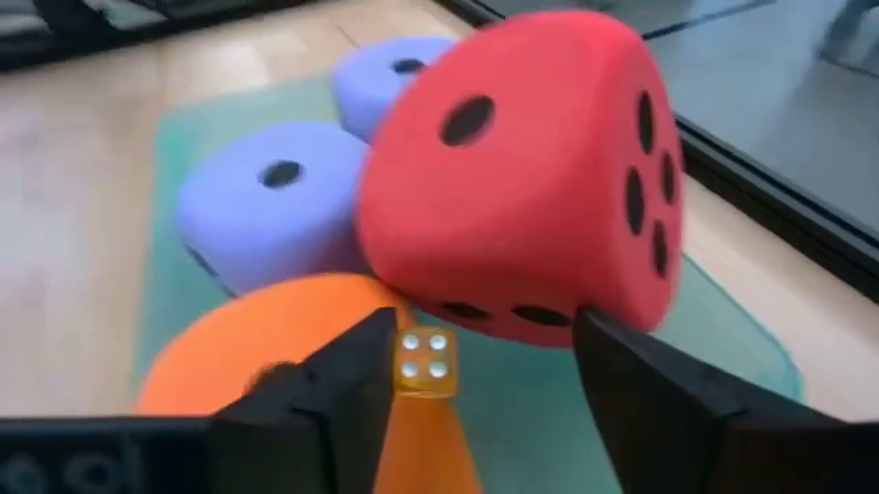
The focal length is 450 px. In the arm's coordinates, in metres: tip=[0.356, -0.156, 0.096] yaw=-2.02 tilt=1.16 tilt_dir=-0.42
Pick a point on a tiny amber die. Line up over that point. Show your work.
Tiny amber die: at (422, 360)
Spot straight below the gripper: (484, 471)
Error right in the image ~ -0.014 m
Error up in the image ~ -0.012 m (measured in the arm's xy plane; from this camera angle, the point appears above the landing spot)
Image right, in the arm's axes = (cos(yaw), sin(yaw)) = (cos(-2.02), sin(-2.02)) = (-0.434, -0.901)
Image up, in the arm's axes = (-sin(yaw), cos(yaw)) = (0.901, -0.434)
Move = error right * image right + error up * image up = -0.014 * (-0.434, -0.901) + (-0.012) * (0.901, -0.434) = (-0.005, 0.018) m
Target = tip + move = (0.356, -0.156) + (-0.005, 0.018) = (0.351, -0.138) m
Length of the move = sqrt((-0.005)**2 + 0.018**2) = 0.019 m
Already lined up (within 0.02 m)? 0.019 < 0.02, so yes
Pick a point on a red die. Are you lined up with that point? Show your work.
Red die: at (534, 179)
Spot straight below the gripper: (484, 471)
Error right in the image ~ 0.013 m
Error up in the image ~ 0.019 m
Image right, in the arm's axes = (cos(yaw), sin(yaw)) = (cos(-2.02), sin(-2.02)) = (-0.434, -0.901)
Image up, in the arm's axes = (-sin(yaw), cos(yaw)) = (0.901, -0.434)
Move = error right * image right + error up * image up = 0.013 * (-0.434, -0.901) + 0.019 * (0.901, -0.434) = (0.011, -0.020) m
Target = tip + move = (0.356, -0.156) + (0.011, -0.020) = (0.367, -0.176) m
Length of the move = sqrt(0.011**2 + (-0.020)**2) = 0.023 m
Lined up (within 0.02 m)? 0.023 >= 0.02, so no
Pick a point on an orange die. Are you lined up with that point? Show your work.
Orange die: at (235, 342)
Spot straight below the gripper: (484, 471)
Error right in the image ~ -0.069 m
Error up in the image ~ 0.005 m
Image right, in the arm's axes = (cos(yaw), sin(yaw)) = (cos(-2.02), sin(-2.02)) = (-0.434, -0.901)
Image up, in the arm's axes = (-sin(yaw), cos(yaw)) = (0.901, -0.434)
Move = error right * image right + error up * image up = -0.069 * (-0.434, -0.901) + 0.005 * (0.901, -0.434) = (0.034, 0.060) m
Target = tip + move = (0.356, -0.156) + (0.034, 0.060) = (0.390, -0.096) m
Length of the move = sqrt(0.034**2 + 0.060**2) = 0.069 m
Lined up (within 0.02 m)? 0.069 >= 0.02, so no
